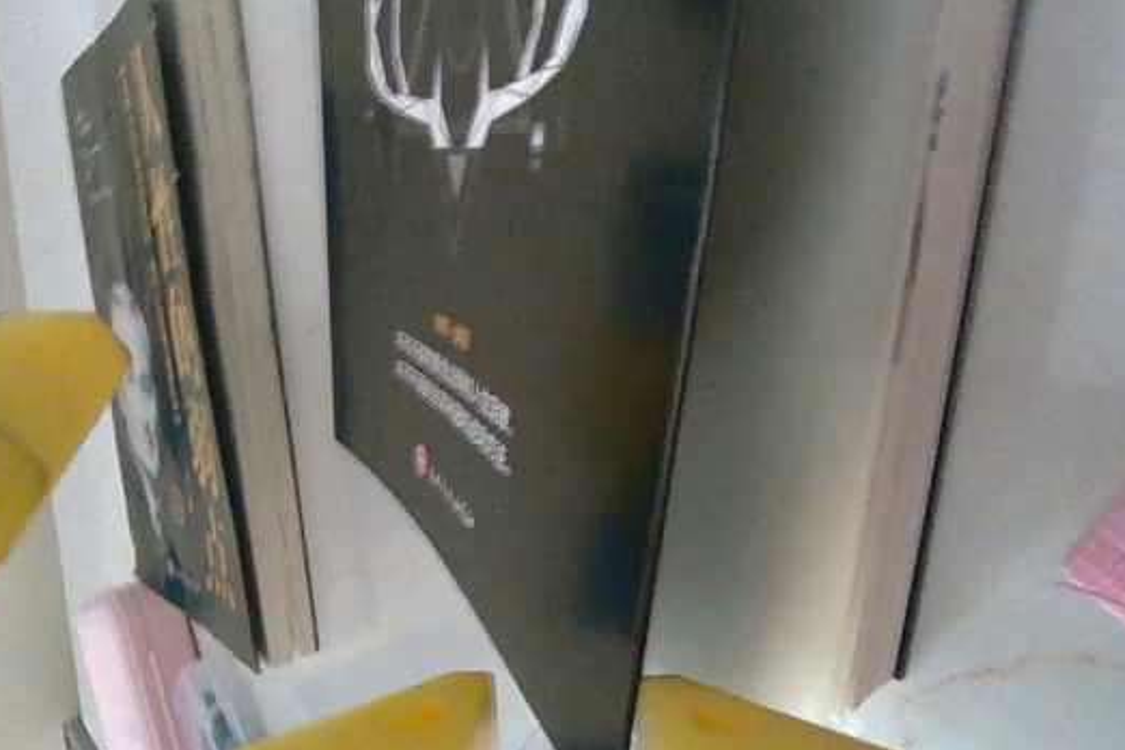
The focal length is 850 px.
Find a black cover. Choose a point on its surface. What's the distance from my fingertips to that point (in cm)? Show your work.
Where the fingertips would meet: at (568, 713), depth ≈ 9.4 cm
Black cover: at (113, 85), depth ≈ 27.9 cm
Forward = object depth - fingertip depth = 27.9 - 9.4 = 18.5 cm
Right of the fingertips ≈ -14.9 cm
Down from the fingertips ≈ -14.1 cm
Distance = sqrt(forward^2 + right^2 + down^2) = sqrt(18.5^2 + (-14.9)^2 + (-14.1)^2) = 27.6 cm
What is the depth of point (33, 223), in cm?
47.3
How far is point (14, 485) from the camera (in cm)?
12.8
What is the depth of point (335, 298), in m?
0.207
